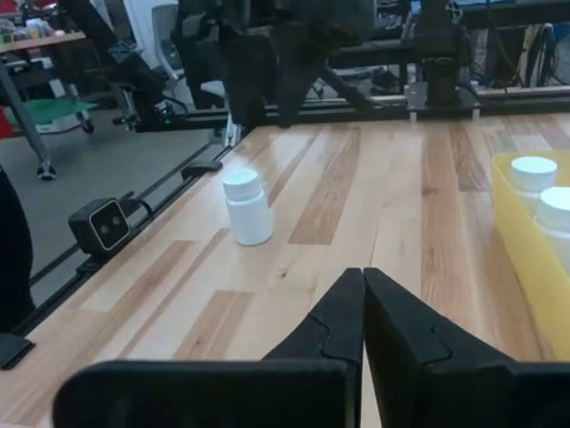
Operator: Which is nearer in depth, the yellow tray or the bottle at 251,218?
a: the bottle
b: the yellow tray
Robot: b: the yellow tray
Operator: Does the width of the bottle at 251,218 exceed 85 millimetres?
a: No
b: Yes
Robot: a: No
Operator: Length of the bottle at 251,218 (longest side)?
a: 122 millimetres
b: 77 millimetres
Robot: b: 77 millimetres
